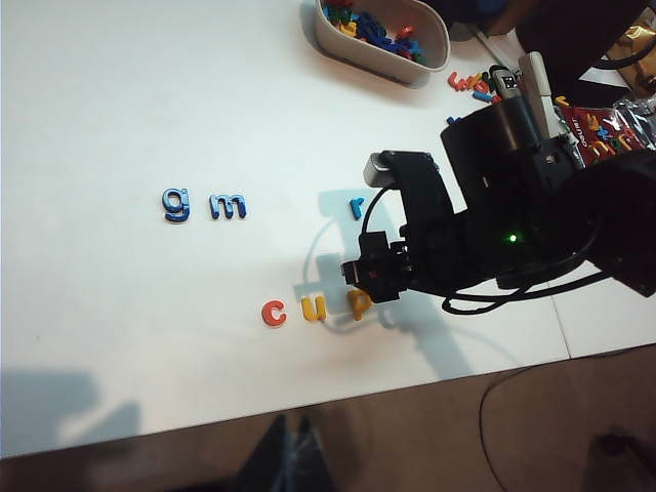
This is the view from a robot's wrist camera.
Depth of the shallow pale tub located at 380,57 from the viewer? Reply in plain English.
57.8 cm.
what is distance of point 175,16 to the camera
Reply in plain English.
I'd say 51.3 cm.
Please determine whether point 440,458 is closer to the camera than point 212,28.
no
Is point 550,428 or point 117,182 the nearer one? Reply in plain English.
Point 117,182.
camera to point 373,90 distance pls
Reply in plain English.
I'd estimate 60.1 cm.
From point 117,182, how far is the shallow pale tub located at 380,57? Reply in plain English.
Roughly 34.5 cm.
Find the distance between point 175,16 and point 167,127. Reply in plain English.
Roughly 14.3 cm in a straight line.
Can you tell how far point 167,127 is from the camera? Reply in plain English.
46.4 cm from the camera.
